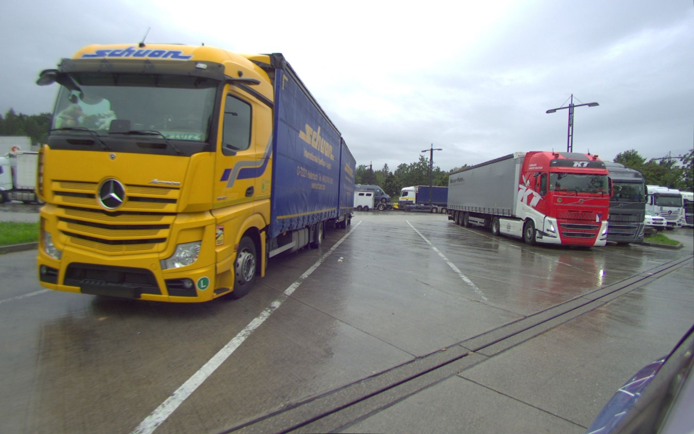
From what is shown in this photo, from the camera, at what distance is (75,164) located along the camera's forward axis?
4438mm

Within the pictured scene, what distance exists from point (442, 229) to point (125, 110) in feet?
58.7

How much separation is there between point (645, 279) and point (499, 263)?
3.12 meters

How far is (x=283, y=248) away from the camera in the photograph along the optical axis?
24.2ft

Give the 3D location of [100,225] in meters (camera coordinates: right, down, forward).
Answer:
(-3.11, 0.15, 4.62)

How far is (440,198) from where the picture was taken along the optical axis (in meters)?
58.1

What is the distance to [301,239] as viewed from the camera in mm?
9130

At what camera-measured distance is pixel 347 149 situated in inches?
665

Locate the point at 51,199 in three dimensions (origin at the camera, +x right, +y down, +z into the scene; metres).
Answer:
(-3.65, -0.16, 4.50)

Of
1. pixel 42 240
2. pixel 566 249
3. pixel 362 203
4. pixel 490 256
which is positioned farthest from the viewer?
pixel 362 203

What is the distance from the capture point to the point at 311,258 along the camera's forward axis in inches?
366

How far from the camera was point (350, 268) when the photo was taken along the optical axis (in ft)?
26.8

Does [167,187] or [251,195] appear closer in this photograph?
[167,187]

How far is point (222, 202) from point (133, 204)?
3.36 feet

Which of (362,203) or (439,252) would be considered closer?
(439,252)

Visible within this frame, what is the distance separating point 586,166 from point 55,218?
1588cm

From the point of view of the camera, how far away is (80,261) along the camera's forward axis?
436 centimetres

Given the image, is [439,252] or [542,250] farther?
[542,250]

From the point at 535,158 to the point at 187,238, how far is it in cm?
1514

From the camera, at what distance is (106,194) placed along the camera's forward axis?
174 inches

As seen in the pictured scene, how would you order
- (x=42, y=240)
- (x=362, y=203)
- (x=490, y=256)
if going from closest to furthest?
(x=42, y=240) < (x=490, y=256) < (x=362, y=203)

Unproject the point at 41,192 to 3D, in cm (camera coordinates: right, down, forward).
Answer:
(-381, -25, 454)

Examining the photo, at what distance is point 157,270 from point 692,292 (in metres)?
9.39
